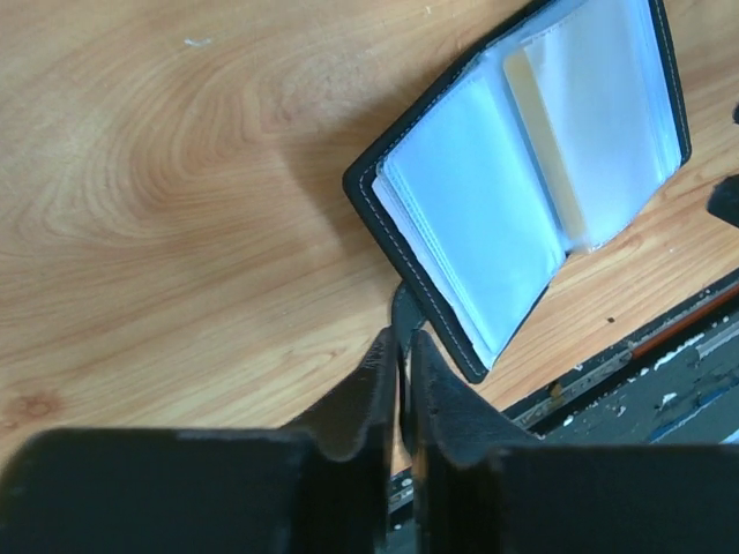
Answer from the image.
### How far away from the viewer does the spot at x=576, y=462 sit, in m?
0.032 m

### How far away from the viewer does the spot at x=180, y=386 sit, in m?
0.183 m

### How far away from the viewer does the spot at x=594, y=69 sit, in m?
0.183 m

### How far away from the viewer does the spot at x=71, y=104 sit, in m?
0.142 m

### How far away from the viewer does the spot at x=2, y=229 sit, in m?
0.147 m

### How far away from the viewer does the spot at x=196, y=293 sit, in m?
0.173 m

